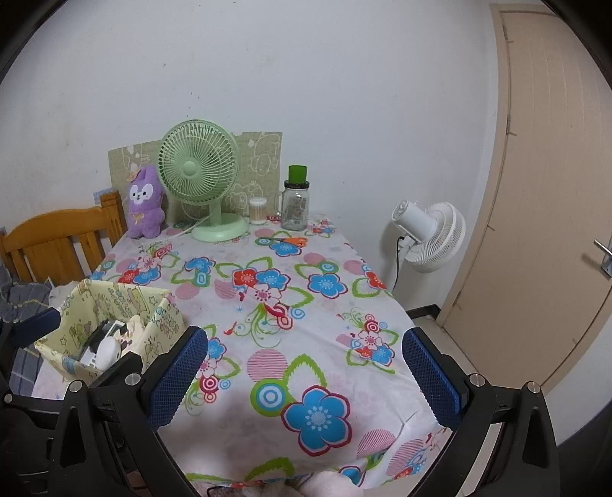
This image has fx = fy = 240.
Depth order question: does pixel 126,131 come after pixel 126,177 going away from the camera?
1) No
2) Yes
1
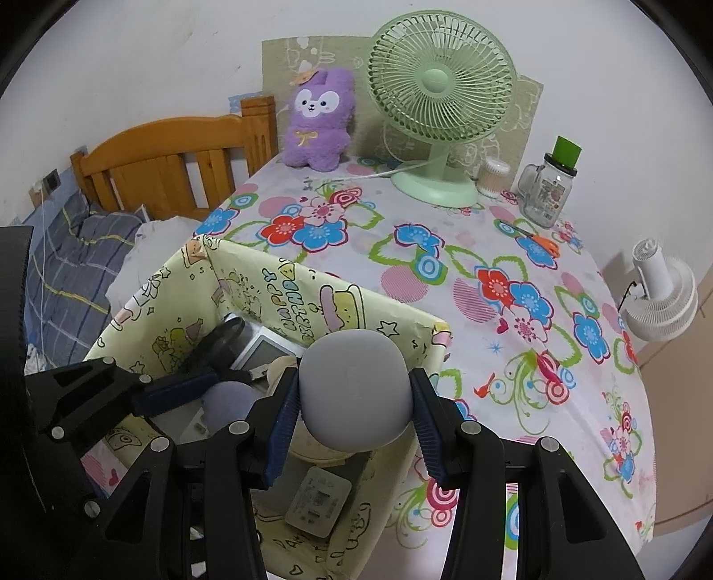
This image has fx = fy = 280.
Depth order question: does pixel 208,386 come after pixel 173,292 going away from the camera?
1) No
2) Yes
1
